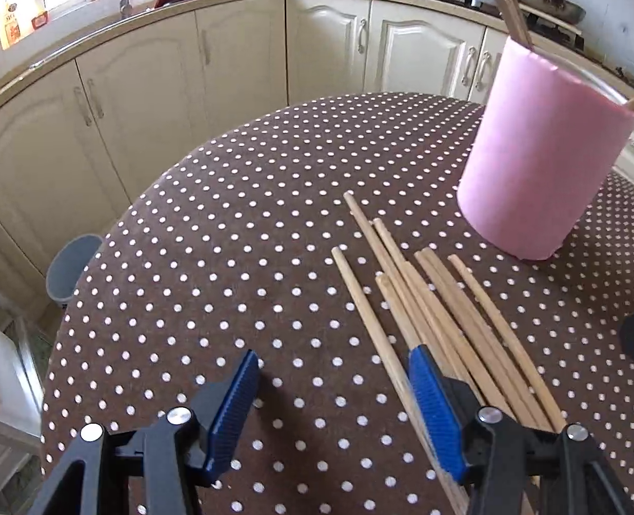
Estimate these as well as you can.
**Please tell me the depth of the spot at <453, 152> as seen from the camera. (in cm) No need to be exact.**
22 cm

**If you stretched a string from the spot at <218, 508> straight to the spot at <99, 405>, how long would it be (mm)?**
72 mm

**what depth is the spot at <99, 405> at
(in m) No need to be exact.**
0.11 m

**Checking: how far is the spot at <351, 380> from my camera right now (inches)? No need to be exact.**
5 in

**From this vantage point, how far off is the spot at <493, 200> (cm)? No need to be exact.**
15 cm

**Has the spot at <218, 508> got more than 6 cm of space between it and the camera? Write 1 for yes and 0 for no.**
1

